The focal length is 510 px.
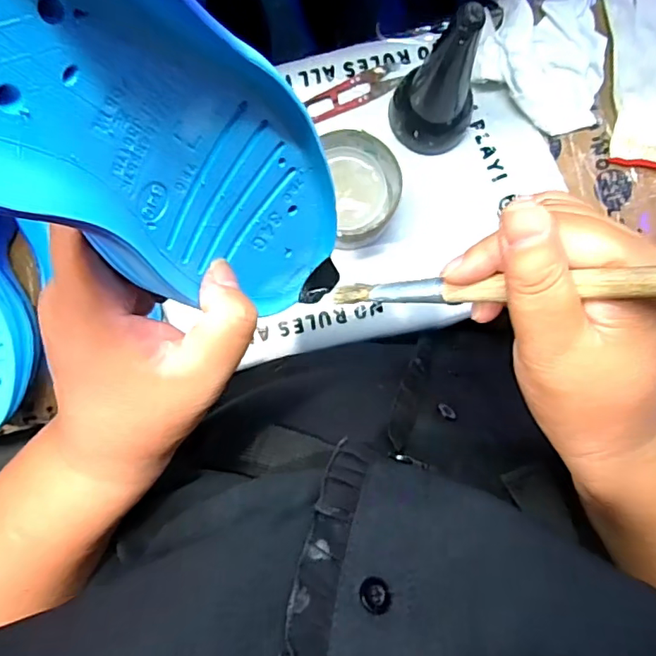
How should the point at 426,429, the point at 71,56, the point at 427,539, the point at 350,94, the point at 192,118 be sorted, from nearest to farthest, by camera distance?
the point at 71,56, the point at 192,118, the point at 427,539, the point at 426,429, the point at 350,94

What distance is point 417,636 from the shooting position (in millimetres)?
178

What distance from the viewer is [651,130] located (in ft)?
1.44

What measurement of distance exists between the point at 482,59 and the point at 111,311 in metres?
0.38

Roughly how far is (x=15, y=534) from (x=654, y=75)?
1.874 feet

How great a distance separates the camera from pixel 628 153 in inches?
17.38

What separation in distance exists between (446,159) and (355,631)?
1.269 ft

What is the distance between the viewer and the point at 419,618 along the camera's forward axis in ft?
0.59

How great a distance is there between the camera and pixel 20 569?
0.23 meters

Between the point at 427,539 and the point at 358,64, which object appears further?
the point at 358,64

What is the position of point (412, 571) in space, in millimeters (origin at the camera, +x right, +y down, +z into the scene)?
(32, 91, 191)

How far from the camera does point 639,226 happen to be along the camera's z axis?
450 millimetres

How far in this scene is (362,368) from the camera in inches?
13.62

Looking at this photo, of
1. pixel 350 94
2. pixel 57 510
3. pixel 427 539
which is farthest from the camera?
pixel 350 94

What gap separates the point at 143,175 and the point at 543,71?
1.379 ft

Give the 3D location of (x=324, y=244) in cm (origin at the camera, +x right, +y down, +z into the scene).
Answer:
(-0.2, -4.2, 25.7)

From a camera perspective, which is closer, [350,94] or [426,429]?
[426,429]

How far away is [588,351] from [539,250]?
0.141 ft

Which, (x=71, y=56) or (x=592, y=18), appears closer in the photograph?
(x=71, y=56)

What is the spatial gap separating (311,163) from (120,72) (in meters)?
0.09

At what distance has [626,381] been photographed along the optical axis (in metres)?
0.19

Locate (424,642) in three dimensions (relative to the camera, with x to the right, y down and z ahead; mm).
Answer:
(34, 109, 177)

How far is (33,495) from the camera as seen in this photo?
23.0 centimetres
